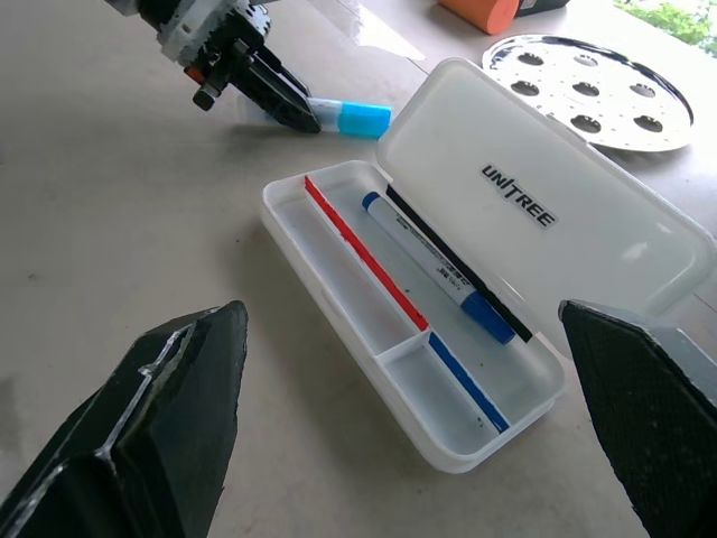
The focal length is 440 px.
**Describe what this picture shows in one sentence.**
An open white plastic case with a marker inside sits on a pale tabletop, while a robotic gripper in the background holds another marker and dark gripper fingers frame the foreground.

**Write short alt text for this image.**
Robot grippers around an open pen case

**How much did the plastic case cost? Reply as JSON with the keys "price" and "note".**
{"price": null, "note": "The price can't be told from the photo."}

**Tell me the distance between the camera and the slim blue pen @ column 466, row 380. In inches, please. Leave out the unit.**
8.7

**More than 22 in between the camera and the dark blue cap @ column 487, row 318?**
No

